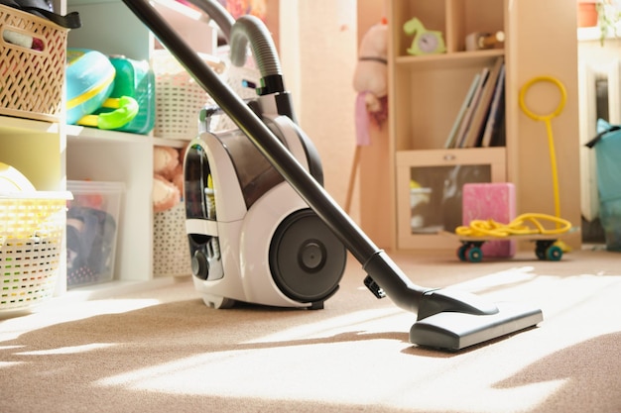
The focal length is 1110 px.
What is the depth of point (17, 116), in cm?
255.7
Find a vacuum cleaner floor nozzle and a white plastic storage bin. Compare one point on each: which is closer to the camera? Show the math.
Vacuum cleaner floor nozzle: pixel (472, 326), depth ≈ 215.5 cm
White plastic storage bin: pixel (92, 231), depth ≈ 287.8 cm
Compare the depths: 215.5 < 287.8
Answer: vacuum cleaner floor nozzle
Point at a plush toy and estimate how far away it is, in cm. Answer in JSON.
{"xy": [371, 80], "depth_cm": 398.3}
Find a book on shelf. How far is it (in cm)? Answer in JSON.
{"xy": [482, 107], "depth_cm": 381.5}
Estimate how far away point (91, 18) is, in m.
3.063
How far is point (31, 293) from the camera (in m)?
2.534
